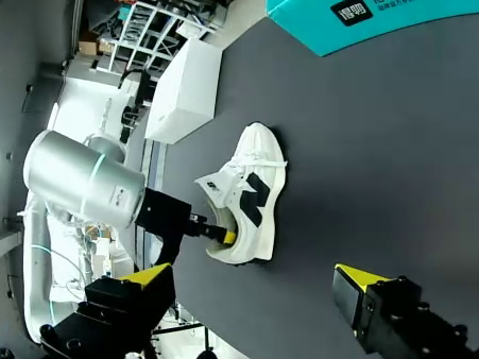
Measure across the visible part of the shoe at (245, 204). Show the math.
Real size ≈ 23.1 cm
Edges: (237, 146), (253, 259)
Size in the image = √((253 − 237)² + (259 − 146)²) = 114 px
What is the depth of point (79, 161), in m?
0.228
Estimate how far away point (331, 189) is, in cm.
35.6
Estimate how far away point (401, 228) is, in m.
0.257
